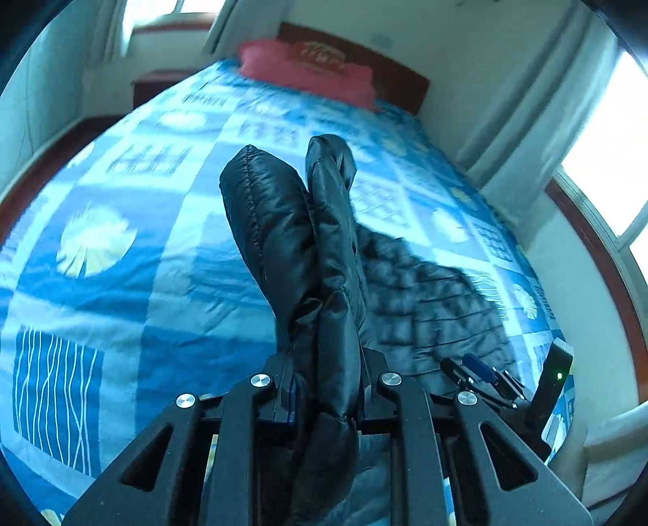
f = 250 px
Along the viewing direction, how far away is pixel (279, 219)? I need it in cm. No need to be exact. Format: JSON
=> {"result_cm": 12}
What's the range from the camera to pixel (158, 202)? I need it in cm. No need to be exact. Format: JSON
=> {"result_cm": 30}
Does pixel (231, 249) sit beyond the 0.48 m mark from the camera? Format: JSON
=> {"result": false}
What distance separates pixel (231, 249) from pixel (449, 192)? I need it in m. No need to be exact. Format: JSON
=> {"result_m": 0.78}
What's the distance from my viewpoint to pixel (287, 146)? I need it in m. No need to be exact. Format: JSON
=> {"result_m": 0.55}
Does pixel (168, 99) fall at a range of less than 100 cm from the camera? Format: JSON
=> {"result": true}
